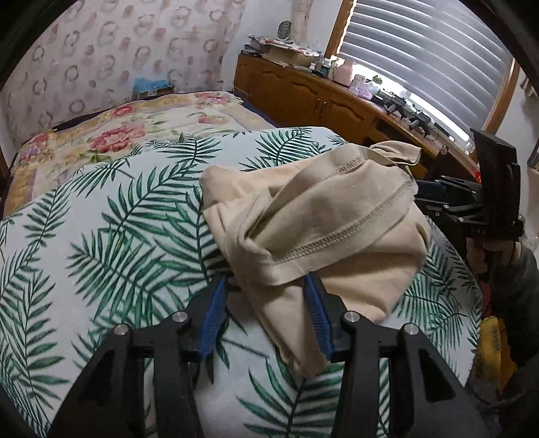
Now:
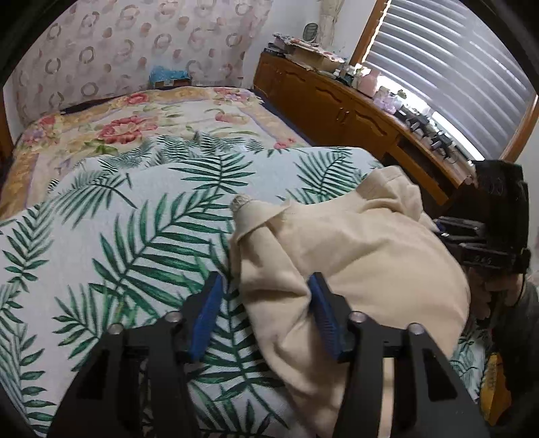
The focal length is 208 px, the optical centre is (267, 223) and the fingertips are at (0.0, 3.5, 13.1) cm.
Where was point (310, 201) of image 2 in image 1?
[267, 165]
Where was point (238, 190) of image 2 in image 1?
[208, 161]
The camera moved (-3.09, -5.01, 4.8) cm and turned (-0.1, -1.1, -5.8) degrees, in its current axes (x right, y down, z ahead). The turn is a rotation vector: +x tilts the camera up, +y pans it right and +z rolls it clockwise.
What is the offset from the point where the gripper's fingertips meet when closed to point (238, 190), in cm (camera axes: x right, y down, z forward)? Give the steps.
Same point in image 1: (208, 161)
Lens distortion: too large to triangulate
Depth ≈ 17.8 cm
Right of the camera = (x - centre x) × depth / focal length = (238 - 267) × 17.8 / 208 = -2.5 cm
Down from the camera = (y - centre y) × depth / focal length = (190 - 223) × 17.8 / 208 = -2.8 cm
From the fingertips = (right, down, depth) - fingertips = (-2.5, -2.8, 17.8) - (0.0, 3.5, 13.1) = (-2.5, -6.3, 4.7) cm
If I closed now, would that point be between the fingertips? no
